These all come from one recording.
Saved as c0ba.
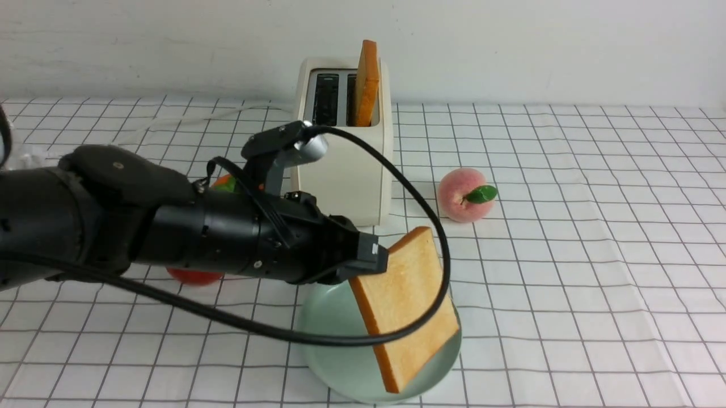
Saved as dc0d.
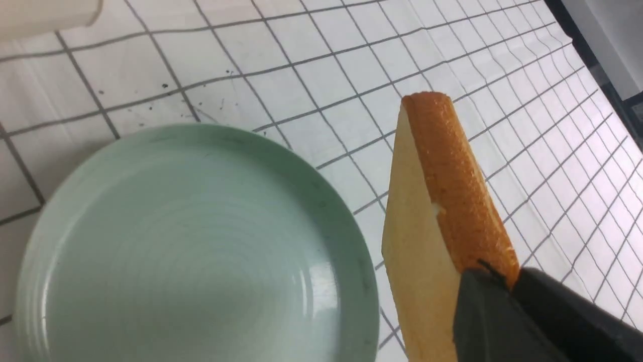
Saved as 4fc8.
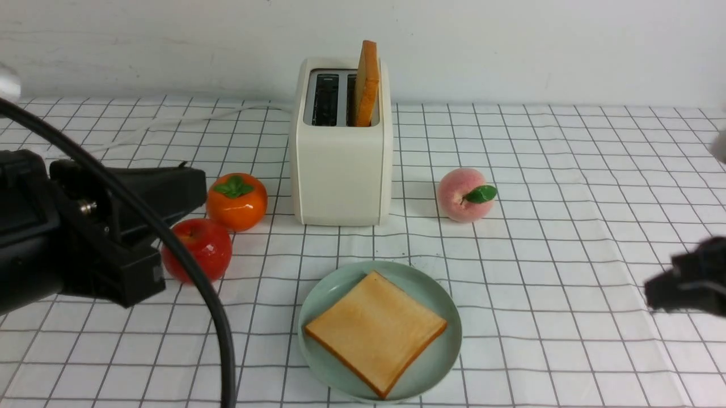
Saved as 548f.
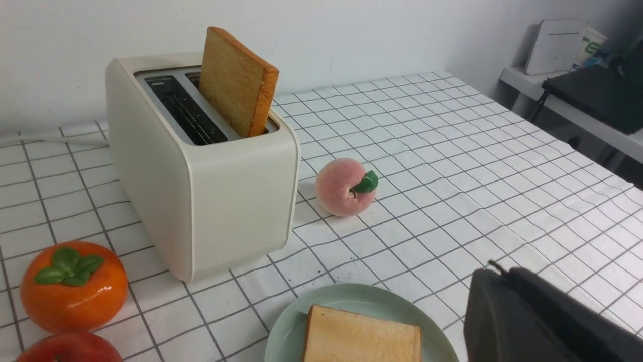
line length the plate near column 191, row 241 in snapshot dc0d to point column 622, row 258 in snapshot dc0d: 56.5 cm.
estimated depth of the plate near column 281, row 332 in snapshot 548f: 42.4 cm.
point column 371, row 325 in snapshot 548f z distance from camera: 43.4 cm.
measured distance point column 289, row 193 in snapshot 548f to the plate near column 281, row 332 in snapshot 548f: 13.2 cm.
